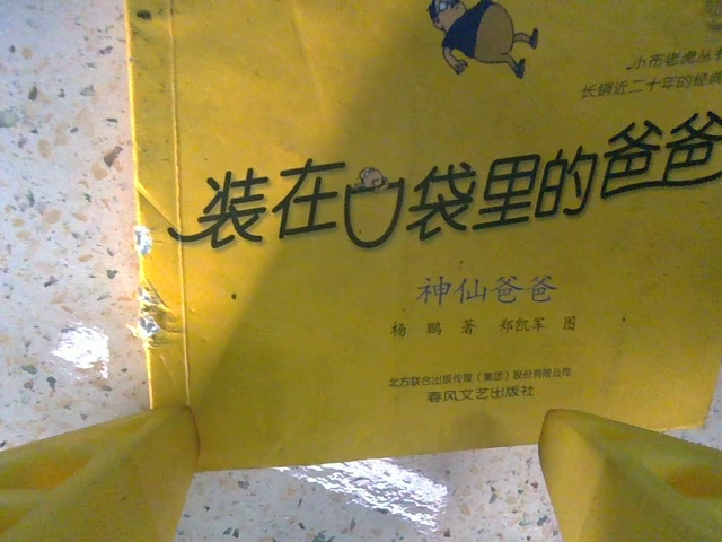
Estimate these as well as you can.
> how far ahead of the gripper tips is the yellow book at (429, 226) along its axis
I need it in cm. Leave out the unit.
2.1
> In the gripper frame, what is the left/right and up/down move toward the yellow book at (429, 226) in cm? Leave out the unit. Positive means right and up.
(1.3, 3.8)
